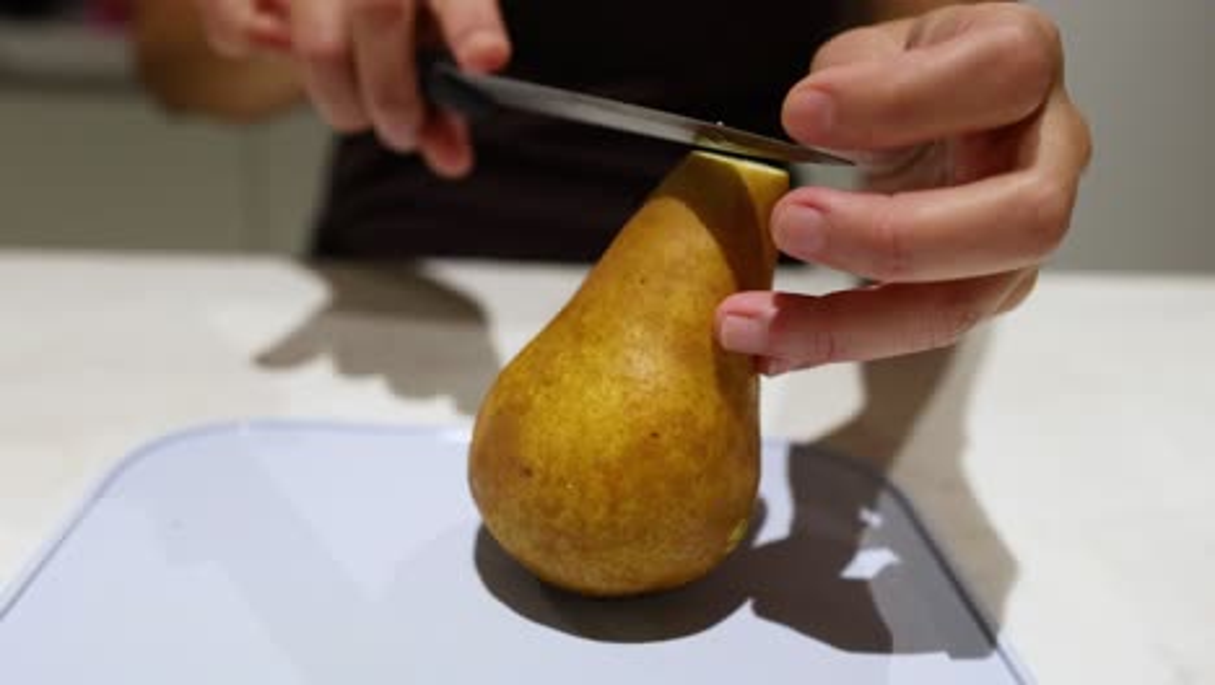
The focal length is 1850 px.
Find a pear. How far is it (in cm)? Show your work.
Location: (637, 398)
Opposite edges: (564, 585), (730, 159)
Size in the image = √((730 - 564)² + (585 - 159)²) = 457 px
Physical size ≈ 10.2 cm
Depth = focal length × physical size / size in the image = 1850 × 10.2 / 457 = 41.3 cm
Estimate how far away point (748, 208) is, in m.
0.423
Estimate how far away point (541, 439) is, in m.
0.408
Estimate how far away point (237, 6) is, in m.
0.568
